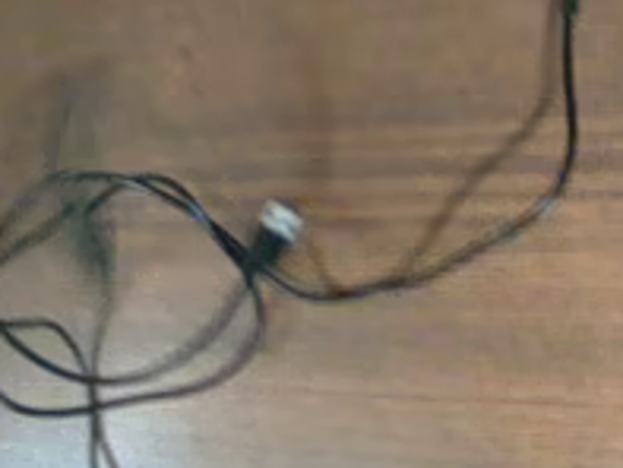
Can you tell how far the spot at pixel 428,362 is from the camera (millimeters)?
398 millimeters
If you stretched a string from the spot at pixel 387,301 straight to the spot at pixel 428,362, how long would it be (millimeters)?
28 millimeters
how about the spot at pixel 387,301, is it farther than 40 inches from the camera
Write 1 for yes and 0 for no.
0
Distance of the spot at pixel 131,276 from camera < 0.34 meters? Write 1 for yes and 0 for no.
0
